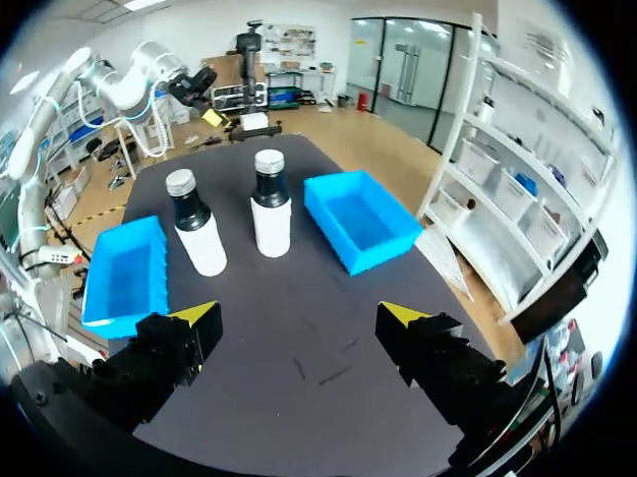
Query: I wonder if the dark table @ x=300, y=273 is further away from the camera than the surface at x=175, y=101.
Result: no
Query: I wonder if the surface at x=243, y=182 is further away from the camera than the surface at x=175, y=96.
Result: yes
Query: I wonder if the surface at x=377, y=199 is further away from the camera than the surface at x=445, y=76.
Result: no
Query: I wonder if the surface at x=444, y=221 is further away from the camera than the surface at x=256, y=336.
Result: yes
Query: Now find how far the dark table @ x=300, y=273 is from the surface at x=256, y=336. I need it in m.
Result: Roughly 0.142 m in a straight line.
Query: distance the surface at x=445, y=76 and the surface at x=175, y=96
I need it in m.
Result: My estimate is 3.593 m.
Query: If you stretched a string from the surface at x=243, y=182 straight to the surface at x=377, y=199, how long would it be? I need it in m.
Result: 0.360 m or so.
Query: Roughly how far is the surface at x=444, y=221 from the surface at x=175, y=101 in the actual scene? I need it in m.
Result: Around 4.271 m.
